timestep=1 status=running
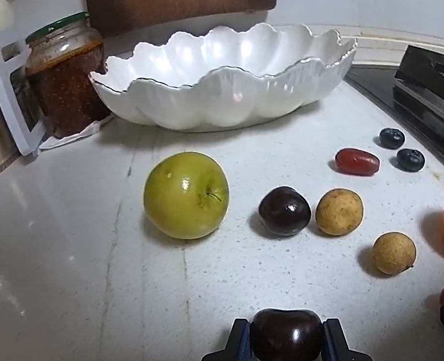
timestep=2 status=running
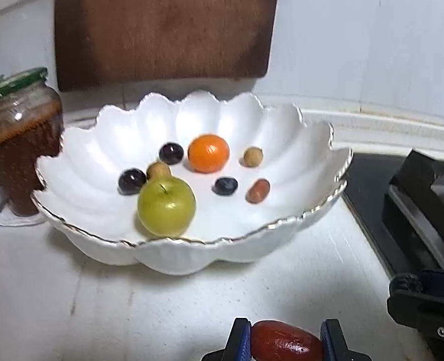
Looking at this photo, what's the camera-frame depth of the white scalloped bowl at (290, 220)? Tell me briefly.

Depth: 16.8 centimeters.

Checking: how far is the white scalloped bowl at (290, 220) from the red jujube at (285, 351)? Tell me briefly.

About 8.2 centimeters apart.

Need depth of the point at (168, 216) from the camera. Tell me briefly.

I'd estimate 22.6 centimeters.

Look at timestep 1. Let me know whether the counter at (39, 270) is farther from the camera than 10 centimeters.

Yep.

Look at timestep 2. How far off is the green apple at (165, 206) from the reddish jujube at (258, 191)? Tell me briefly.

Straight line: 9.6 centimeters.

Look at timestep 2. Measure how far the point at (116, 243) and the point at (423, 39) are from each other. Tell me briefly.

Approximately 47.5 centimeters.

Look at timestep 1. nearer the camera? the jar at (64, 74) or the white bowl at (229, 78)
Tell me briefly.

The white bowl.

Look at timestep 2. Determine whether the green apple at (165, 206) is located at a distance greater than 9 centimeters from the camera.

Yep.

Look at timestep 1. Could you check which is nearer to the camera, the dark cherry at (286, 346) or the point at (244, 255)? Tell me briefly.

It looks like the dark cherry at (286, 346) is nearer.

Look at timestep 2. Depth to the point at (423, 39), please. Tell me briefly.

About 35.8 centimeters from the camera.

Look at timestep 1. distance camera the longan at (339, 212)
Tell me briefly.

It's roughly 15.1 centimeters from the lens.

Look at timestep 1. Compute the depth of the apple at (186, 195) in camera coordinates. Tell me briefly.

I'd say 15.3 centimeters.

